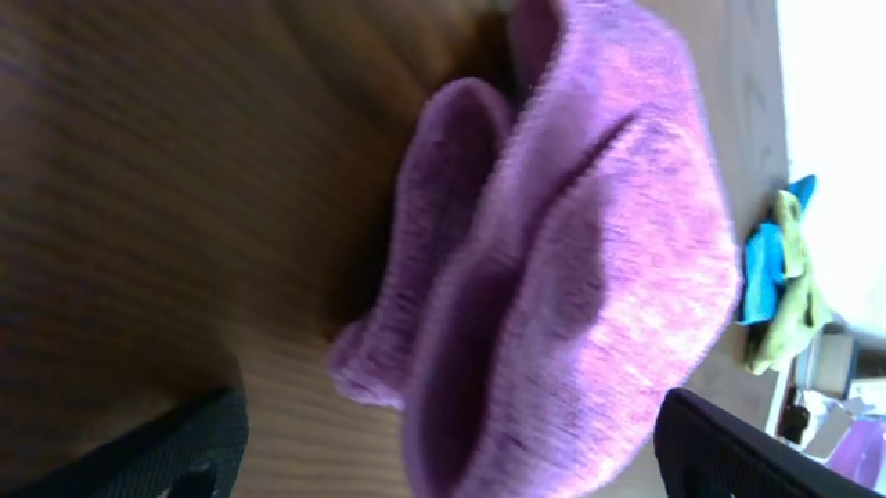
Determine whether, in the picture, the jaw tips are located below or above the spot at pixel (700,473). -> Above.
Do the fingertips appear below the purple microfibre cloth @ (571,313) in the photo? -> Yes.
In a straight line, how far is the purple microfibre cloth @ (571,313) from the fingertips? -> 1.4 inches.
